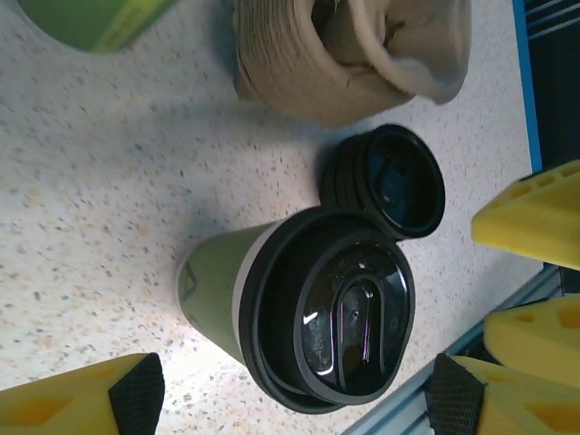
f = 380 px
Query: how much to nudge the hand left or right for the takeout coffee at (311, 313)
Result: Something like 0.005 m right.
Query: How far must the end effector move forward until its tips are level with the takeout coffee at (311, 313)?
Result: 0.045 m from the fingertips.
